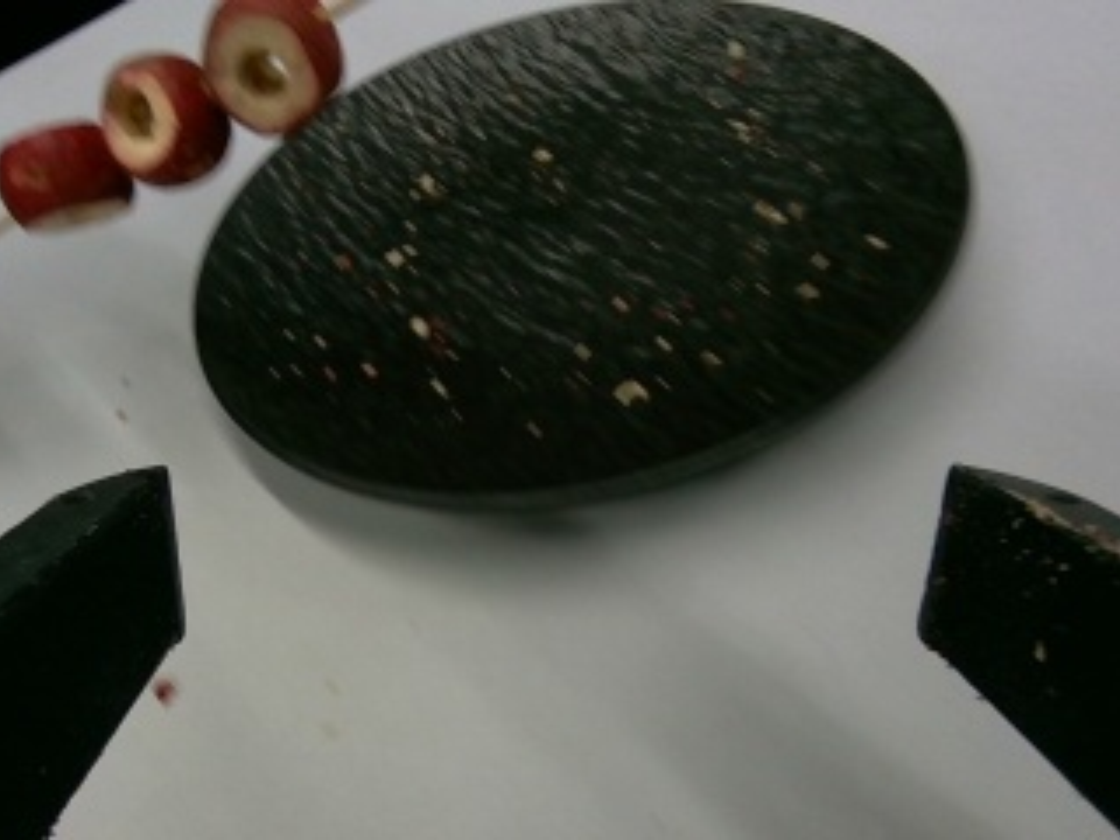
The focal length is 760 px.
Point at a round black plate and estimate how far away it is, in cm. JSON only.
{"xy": [589, 243], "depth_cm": 21.3}
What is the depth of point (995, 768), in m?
0.12
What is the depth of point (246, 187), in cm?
25.2
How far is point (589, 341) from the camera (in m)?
0.19
